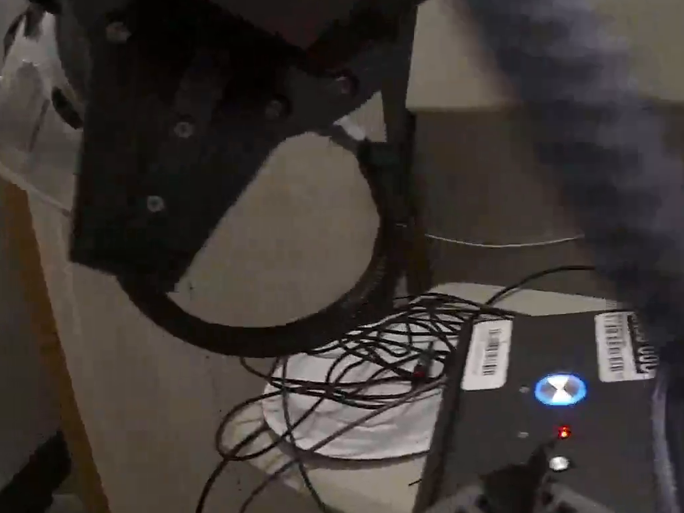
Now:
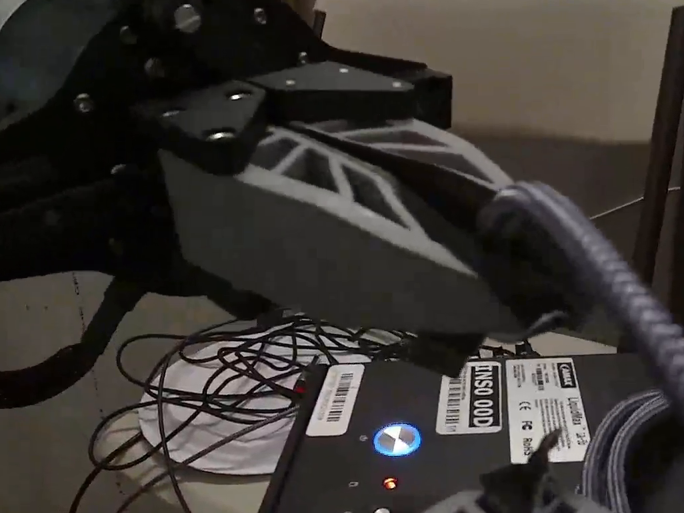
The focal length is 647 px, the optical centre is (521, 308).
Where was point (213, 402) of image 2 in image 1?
[335, 390]
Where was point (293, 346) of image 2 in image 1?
[408, 333]
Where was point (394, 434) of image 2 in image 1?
[556, 384]
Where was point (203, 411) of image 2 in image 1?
[326, 398]
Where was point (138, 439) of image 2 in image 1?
[263, 430]
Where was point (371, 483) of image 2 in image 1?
[540, 432]
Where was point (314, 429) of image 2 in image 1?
[470, 383]
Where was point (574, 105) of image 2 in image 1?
[680, 69]
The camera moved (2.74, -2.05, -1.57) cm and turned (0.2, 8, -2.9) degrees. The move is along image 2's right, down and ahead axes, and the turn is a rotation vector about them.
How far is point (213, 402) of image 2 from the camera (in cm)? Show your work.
Same point in image 1: (335, 390)
Lens distortion: too large to triangulate
Depth by eye ~ 59.0 cm
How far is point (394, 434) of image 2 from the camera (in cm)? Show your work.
Same point in image 1: (556, 384)
Lens distortion: small
Corrected for the turn = (556, 384) rotated by (-0.2, -8, 2.9) degrees = (462, 386)
Shift in x = 462 - 394 = 68 px
Pixels from centre = 462 - 521 = -59 px
Depth = (focal length * move right - pixels from centre * move ahead) / shift = (647 * 2.74 - (-59) * (-1.57)) / 68 = (1772.78 - 92.63) / 68 = 1680.15 / 68 = 24.7 cm
